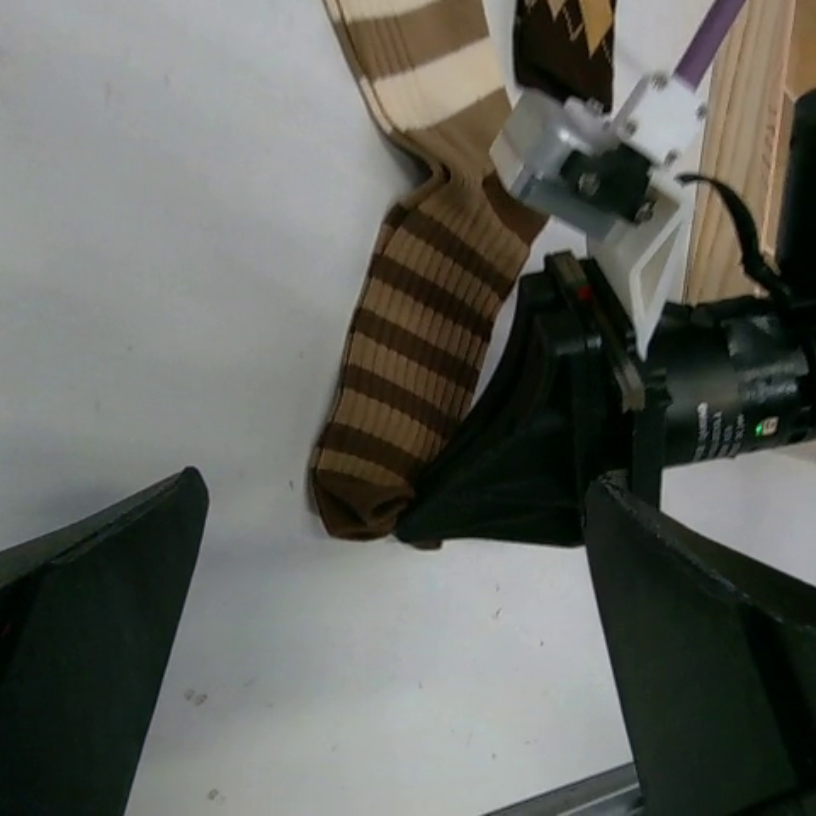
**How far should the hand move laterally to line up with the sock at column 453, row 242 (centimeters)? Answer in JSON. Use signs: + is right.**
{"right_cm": 1.9}

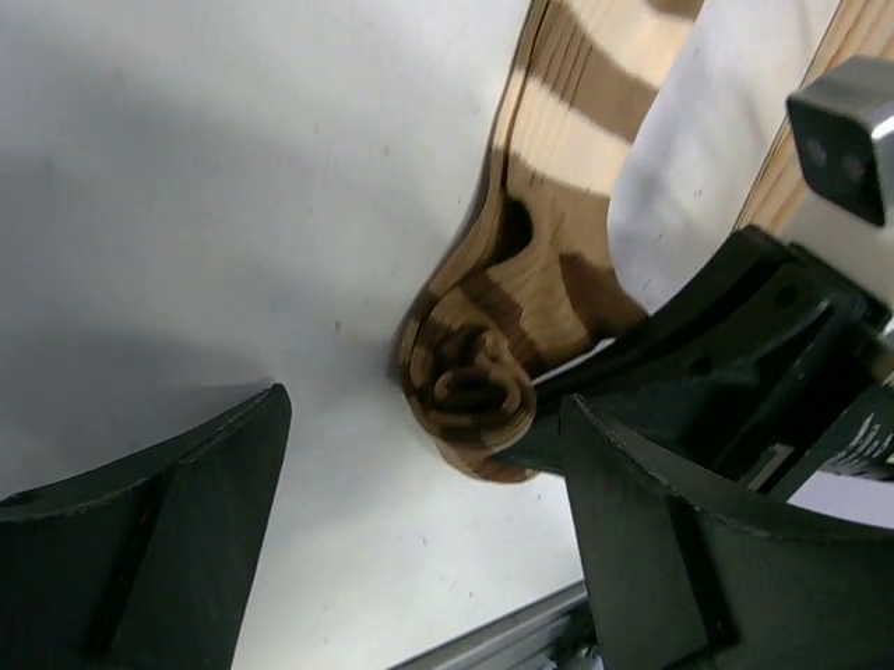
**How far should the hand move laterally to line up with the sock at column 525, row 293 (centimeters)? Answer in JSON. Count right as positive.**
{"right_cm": 3.4}

